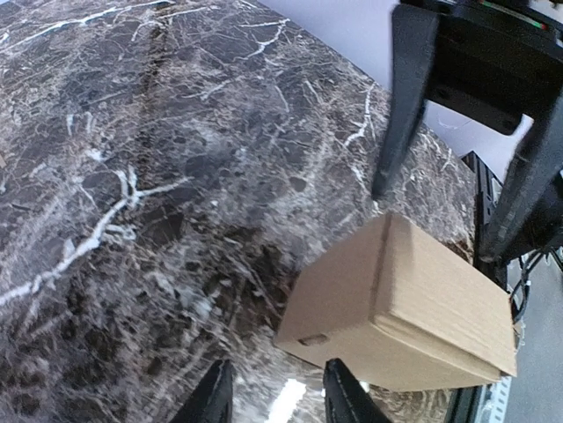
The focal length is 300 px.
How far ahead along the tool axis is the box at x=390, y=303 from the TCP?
1.8 centimetres
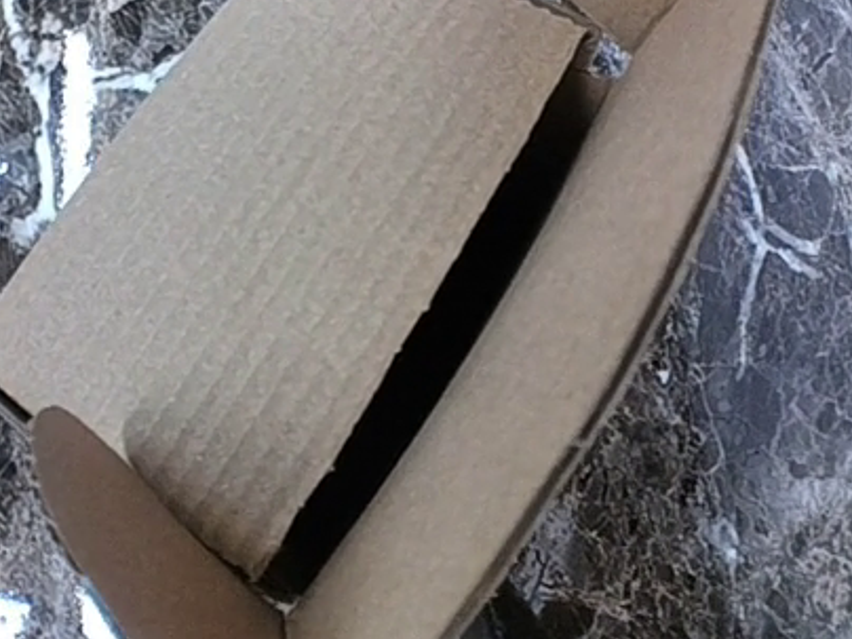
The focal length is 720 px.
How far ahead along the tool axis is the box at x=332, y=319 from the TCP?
2.5 centimetres
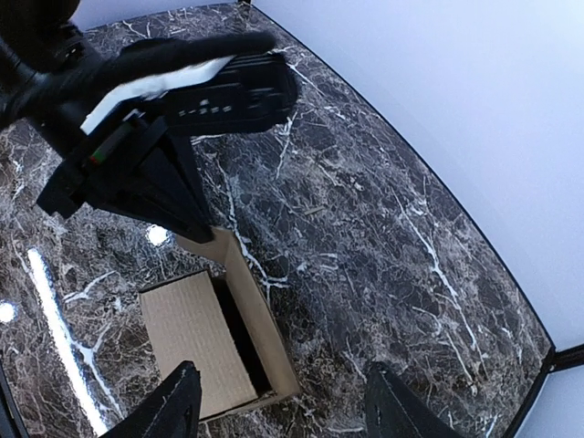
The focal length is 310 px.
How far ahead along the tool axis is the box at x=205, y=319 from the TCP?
10.1 centimetres
